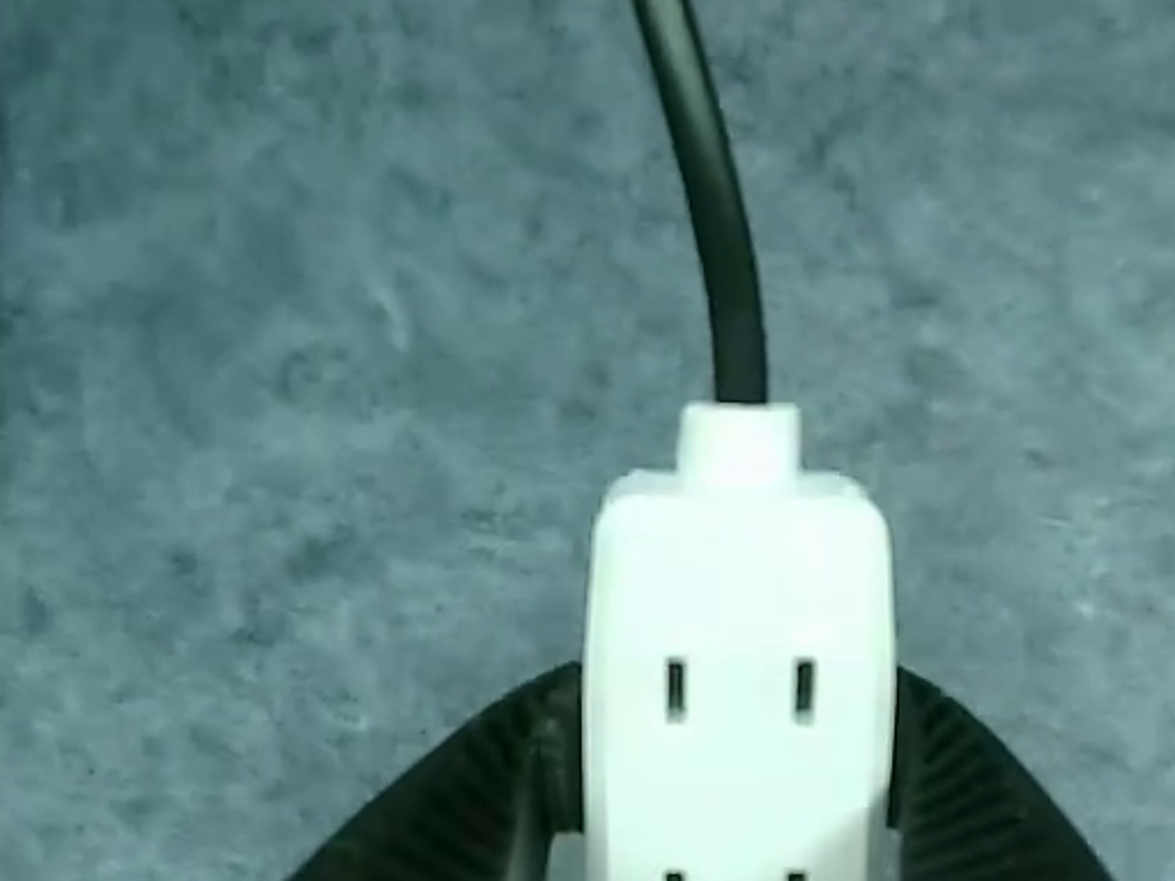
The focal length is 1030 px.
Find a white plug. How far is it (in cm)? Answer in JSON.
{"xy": [741, 649], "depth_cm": 10.4}
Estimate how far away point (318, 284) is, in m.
0.146
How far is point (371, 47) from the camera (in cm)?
13.8
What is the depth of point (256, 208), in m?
0.144
